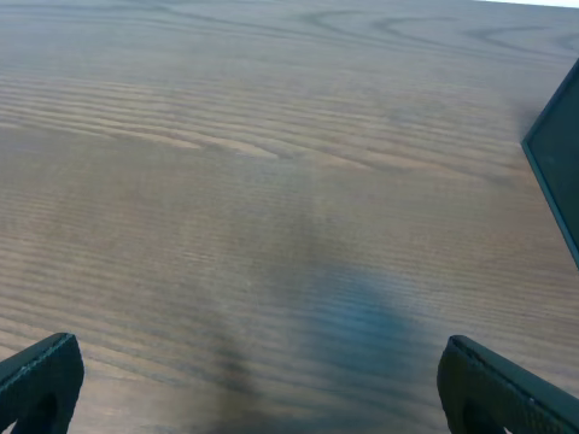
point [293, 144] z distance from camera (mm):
323
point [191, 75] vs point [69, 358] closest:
point [69, 358]
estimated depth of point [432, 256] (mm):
262
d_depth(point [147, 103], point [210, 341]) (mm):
133
